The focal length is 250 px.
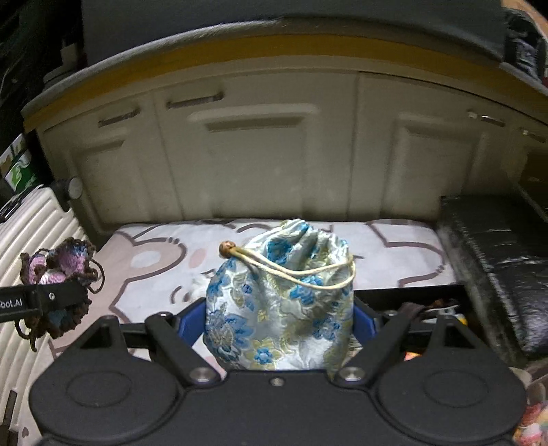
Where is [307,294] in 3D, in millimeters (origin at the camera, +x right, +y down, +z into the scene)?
(11, 24, 105)

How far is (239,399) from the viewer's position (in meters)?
0.047

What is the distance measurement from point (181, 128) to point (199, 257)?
0.790 ft

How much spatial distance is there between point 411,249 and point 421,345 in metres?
0.407

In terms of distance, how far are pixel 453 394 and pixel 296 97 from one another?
43.8 centimetres

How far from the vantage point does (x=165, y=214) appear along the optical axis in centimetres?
54.4

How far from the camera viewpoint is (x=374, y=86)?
14.07 inches

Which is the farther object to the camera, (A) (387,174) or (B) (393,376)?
(A) (387,174)

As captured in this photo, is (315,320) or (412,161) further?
(412,161)

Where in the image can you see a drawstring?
(308, 271)

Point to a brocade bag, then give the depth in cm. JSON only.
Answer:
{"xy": [281, 302], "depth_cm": 10.4}

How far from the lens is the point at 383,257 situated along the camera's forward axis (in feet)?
1.377

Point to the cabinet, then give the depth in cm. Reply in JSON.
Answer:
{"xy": [260, 161], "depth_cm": 46.3}

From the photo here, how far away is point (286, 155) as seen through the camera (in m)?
0.453

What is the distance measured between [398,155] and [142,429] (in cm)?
51.3

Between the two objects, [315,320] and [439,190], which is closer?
[315,320]

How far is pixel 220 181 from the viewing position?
49.0 centimetres

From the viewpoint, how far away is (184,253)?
0.437 metres

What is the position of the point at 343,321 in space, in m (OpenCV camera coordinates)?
(0.027, 0.037, 0.105)

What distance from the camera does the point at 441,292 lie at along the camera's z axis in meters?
0.343
